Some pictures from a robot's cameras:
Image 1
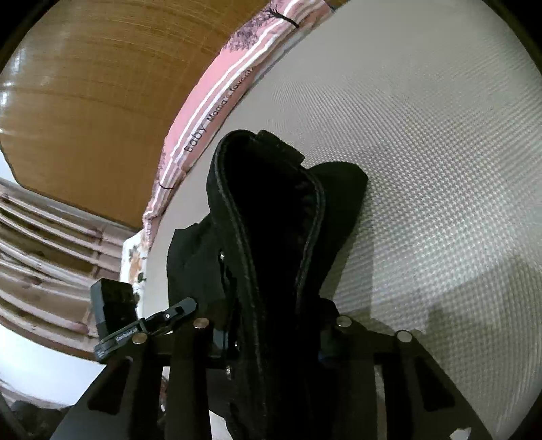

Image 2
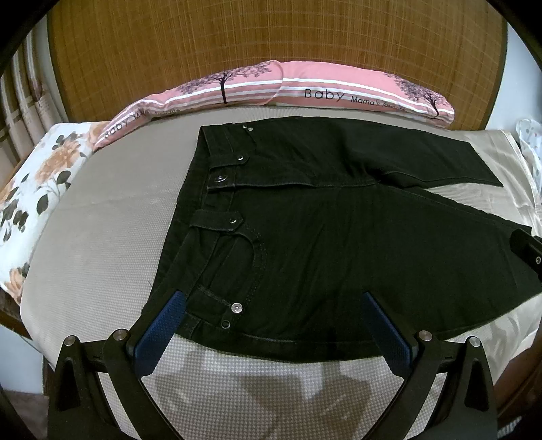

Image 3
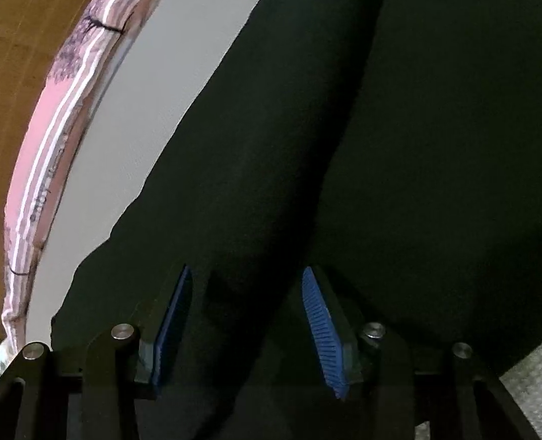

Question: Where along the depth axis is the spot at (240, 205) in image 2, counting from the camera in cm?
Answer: 24.7

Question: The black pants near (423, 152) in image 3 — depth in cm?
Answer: 10.9

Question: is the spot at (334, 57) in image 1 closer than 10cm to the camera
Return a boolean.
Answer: false

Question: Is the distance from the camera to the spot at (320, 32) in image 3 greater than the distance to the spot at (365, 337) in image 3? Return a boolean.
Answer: true

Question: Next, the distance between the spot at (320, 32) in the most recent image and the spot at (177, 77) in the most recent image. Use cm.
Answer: 18.0

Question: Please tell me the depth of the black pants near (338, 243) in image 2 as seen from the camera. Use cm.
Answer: 21.5

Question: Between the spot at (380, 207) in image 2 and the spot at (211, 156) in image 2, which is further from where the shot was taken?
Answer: spot at (211, 156) in image 2

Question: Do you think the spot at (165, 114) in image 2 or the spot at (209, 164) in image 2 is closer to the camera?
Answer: spot at (209, 164) in image 2

